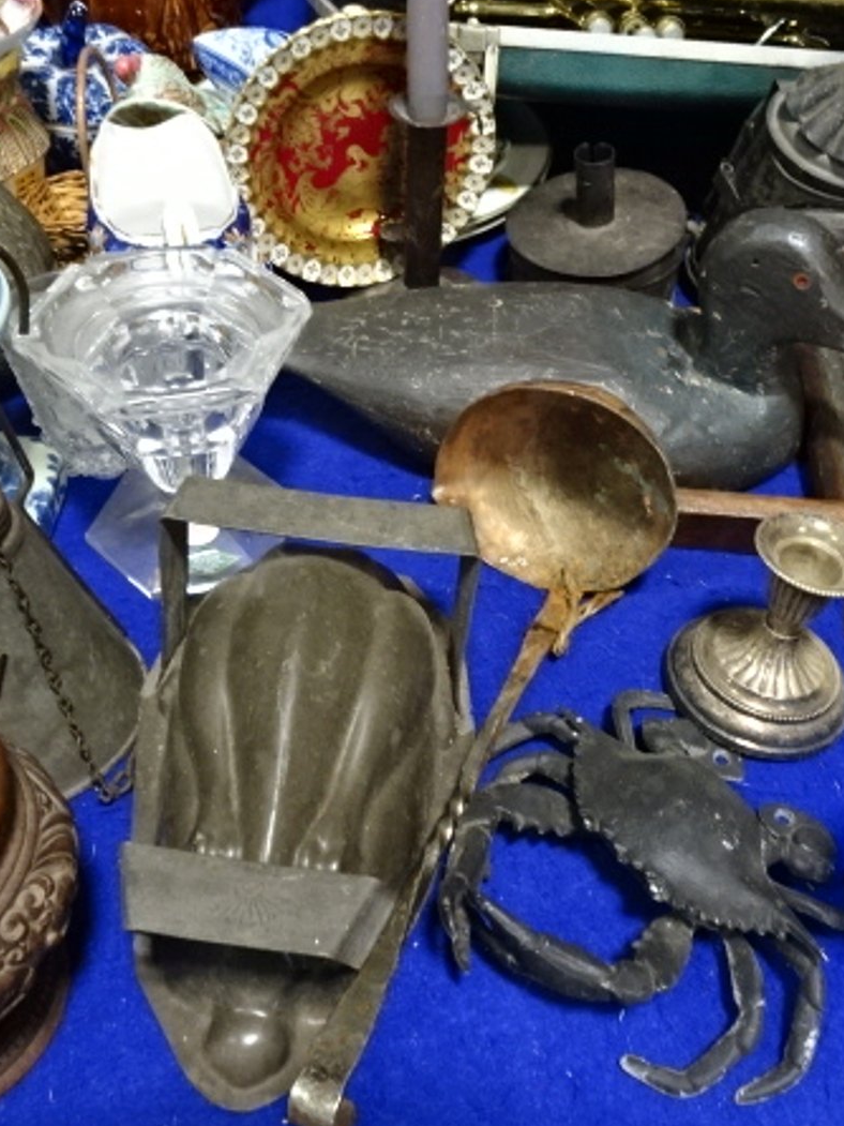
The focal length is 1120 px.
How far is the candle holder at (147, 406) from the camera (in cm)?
50.2
